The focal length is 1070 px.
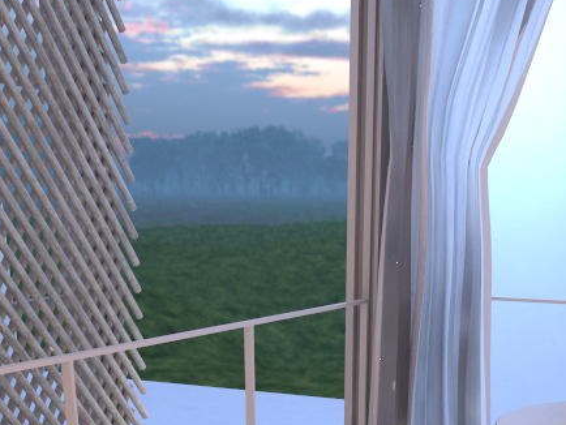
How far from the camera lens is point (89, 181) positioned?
486cm

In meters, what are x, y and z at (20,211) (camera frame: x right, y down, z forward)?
(-0.96, 0.02, 4.34)

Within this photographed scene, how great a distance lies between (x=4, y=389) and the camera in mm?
4174

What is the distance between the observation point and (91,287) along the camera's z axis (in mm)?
4815

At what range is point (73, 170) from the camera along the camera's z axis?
15.5ft

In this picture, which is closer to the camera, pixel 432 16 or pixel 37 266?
pixel 432 16

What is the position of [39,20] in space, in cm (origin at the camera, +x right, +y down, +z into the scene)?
(-87, -62, 457)

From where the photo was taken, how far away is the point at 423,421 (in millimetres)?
2643

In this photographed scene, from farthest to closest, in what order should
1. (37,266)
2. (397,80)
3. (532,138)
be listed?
(532,138), (37,266), (397,80)

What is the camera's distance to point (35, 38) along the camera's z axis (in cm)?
453

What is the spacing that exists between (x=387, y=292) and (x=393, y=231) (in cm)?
13

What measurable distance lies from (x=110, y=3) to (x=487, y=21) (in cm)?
271

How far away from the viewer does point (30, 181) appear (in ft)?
14.6

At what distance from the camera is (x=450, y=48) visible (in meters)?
2.62

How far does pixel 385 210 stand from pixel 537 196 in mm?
6481

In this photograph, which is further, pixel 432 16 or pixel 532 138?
pixel 532 138

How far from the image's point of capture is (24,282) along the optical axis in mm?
4354

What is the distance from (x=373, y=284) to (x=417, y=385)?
255mm

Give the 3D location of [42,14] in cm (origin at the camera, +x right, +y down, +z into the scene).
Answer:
(-88, -65, 470)

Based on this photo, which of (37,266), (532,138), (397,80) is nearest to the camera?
(397,80)

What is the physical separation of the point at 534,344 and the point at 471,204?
255 inches

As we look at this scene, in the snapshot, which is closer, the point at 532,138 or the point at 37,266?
the point at 37,266

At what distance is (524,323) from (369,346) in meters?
6.39
